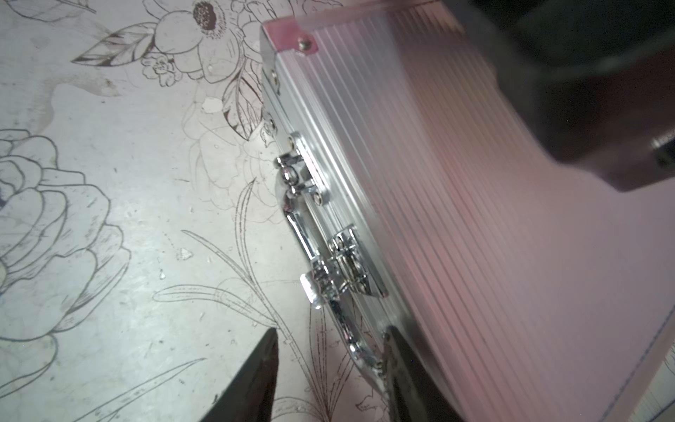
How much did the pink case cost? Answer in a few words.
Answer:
Can't tell from the photo.
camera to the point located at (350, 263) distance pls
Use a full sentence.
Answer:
The point located at (350, 263) appears at a camera distance of 10.3 centimeters.
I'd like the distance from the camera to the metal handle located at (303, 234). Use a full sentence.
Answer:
Relative to the camera, the metal handle located at (303, 234) sits at a depth of 13.0 centimeters.
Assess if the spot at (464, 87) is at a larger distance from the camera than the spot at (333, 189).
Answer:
yep
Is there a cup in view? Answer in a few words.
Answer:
No, there isn't.
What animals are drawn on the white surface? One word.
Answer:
Flowers
